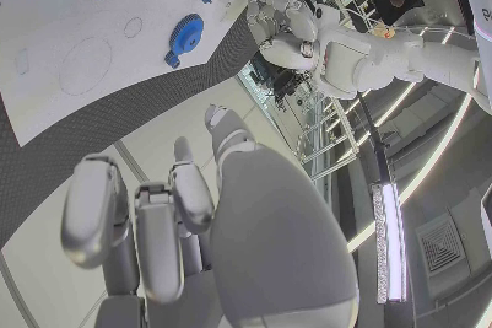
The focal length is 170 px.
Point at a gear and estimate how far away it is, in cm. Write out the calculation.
Position in the image: (187, 35)
Opposite edges: (169, 64), (198, 15)
Apparent size = √((198 − 169)² + (64 − 15)²) = 57 px
Physical size ≈ 7.5 cm
Depth = focal length × physical size ÷ apparent size = 170 × 7.5 ÷ 57 = 22.4 cm
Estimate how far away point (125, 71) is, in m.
0.182
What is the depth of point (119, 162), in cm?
86.0
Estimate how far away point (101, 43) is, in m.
0.118
